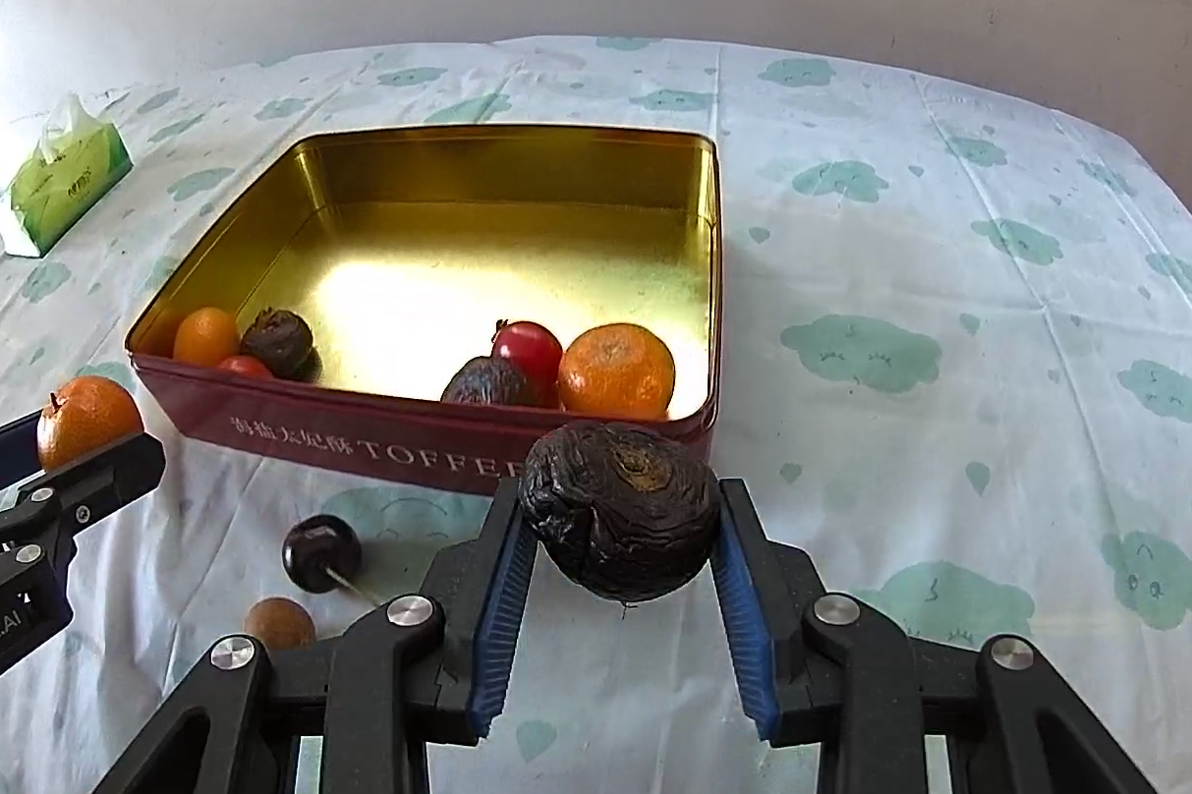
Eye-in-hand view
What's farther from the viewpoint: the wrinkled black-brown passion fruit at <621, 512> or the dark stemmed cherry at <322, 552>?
the dark stemmed cherry

